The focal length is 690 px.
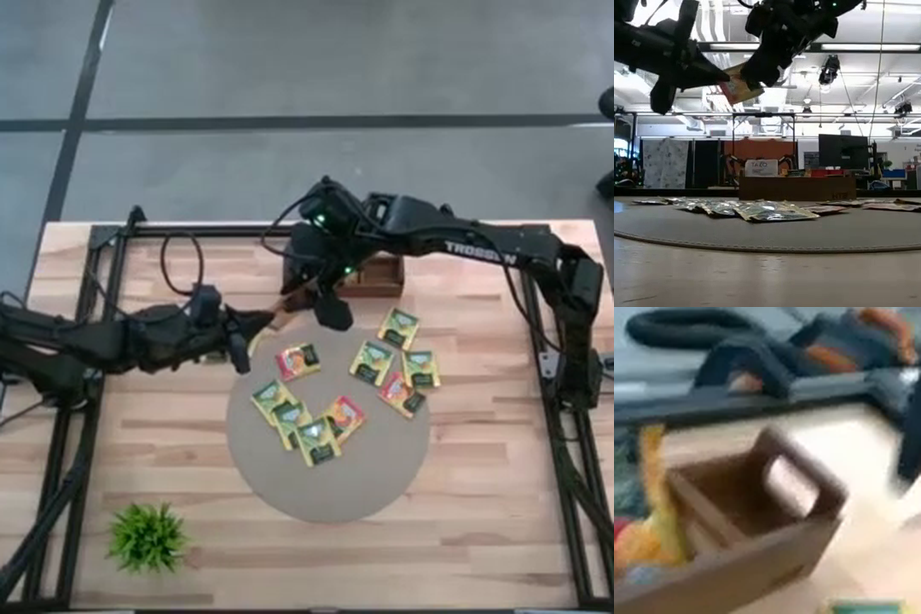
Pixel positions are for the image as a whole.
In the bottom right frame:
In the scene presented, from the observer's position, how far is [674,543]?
369mm

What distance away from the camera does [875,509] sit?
537 mm

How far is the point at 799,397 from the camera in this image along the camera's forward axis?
60.4 cm

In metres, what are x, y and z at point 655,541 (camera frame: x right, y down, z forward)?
(-0.053, 0.041, 0.362)

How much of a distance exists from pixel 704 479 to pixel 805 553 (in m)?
0.07

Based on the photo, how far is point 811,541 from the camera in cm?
40.4

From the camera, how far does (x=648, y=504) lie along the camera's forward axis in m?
0.37

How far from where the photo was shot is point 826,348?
173.7cm

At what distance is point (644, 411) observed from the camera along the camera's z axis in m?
0.49

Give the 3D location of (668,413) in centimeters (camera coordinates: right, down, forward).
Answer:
(-6.4, -3.0, 50.1)

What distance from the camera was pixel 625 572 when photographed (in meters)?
0.34

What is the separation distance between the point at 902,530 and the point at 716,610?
0.21 metres

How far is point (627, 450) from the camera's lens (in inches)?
14.28

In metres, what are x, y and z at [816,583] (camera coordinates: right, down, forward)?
(0.031, 0.077, 0.434)
